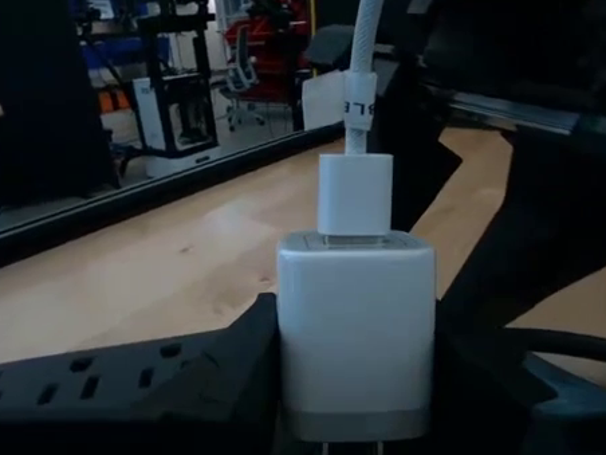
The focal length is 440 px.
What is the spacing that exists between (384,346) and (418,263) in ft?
0.057

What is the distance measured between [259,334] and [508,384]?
43 millimetres

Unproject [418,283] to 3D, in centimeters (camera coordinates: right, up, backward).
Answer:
(2.3, -1.1, -8.4)

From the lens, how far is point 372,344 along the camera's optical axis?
0.273 feet

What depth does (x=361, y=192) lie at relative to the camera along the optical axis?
0.088 meters

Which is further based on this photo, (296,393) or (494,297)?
(494,297)

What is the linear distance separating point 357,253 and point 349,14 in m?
1.257

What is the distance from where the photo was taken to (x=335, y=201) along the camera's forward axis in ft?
0.290

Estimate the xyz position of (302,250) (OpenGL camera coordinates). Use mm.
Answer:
(0, -4, -85)

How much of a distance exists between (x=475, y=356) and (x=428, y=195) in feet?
0.351

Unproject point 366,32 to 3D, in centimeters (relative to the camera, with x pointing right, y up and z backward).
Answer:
(1.4, 4.2, -9.5)

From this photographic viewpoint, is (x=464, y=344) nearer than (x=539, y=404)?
No

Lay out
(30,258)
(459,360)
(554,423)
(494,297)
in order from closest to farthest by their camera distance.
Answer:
(554,423) < (459,360) < (494,297) < (30,258)

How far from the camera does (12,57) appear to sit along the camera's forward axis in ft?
6.823

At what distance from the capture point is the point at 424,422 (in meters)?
0.085

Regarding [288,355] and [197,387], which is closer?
[197,387]

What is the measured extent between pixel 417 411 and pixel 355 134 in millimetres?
58

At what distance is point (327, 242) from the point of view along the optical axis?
0.292 ft

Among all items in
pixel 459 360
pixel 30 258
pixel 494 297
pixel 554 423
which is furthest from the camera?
pixel 30 258

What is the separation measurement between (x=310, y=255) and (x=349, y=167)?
2.0 cm

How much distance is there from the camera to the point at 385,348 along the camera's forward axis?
3.28 inches

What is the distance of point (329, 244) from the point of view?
3.48 inches

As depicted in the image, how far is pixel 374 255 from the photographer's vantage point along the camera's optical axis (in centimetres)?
8.3
